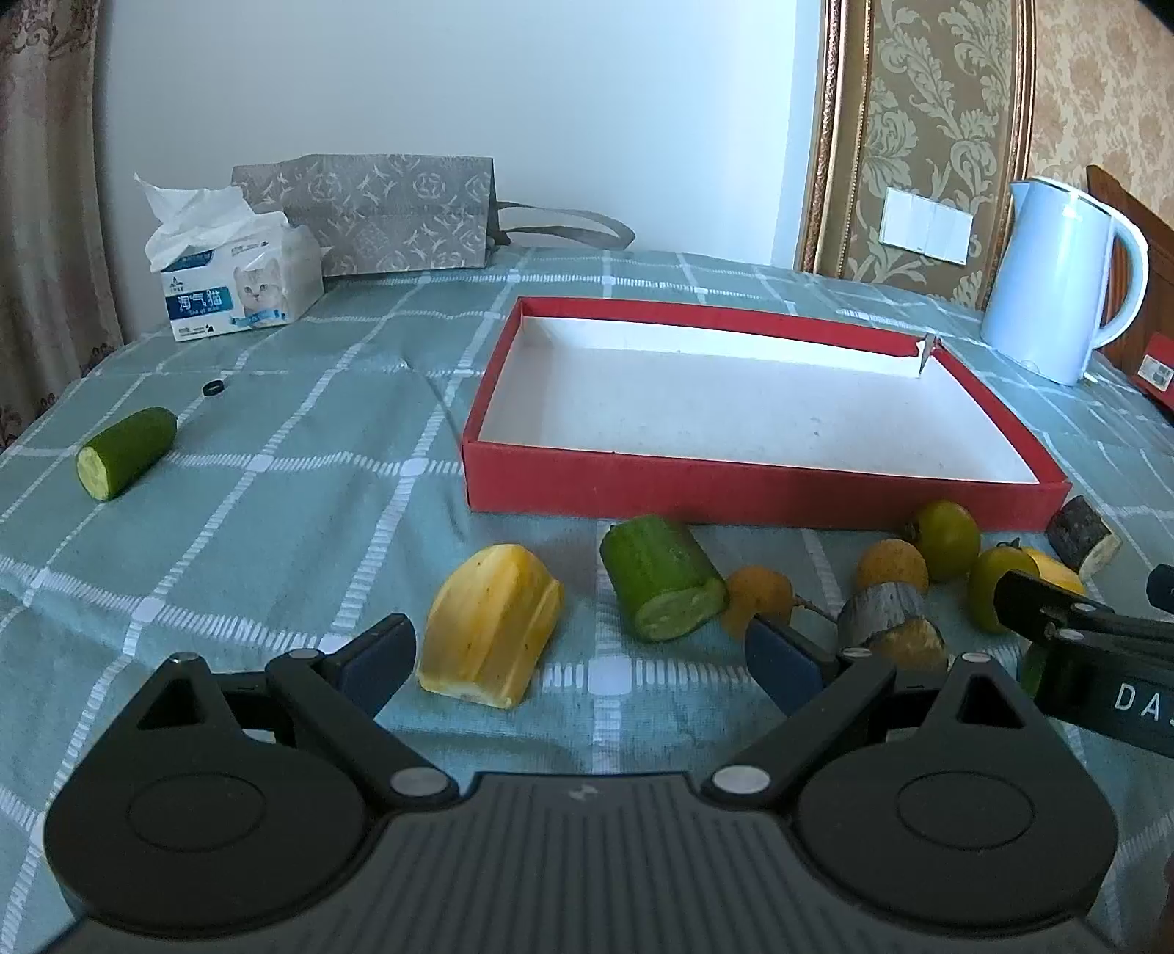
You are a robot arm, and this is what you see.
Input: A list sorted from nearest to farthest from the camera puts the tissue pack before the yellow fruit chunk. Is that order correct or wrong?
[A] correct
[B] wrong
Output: [B] wrong
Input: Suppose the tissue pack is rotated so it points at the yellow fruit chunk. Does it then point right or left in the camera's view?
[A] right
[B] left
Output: [A] right
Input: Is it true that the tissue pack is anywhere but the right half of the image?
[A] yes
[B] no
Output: [A] yes
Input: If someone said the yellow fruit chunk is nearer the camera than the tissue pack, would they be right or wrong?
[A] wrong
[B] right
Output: [B] right
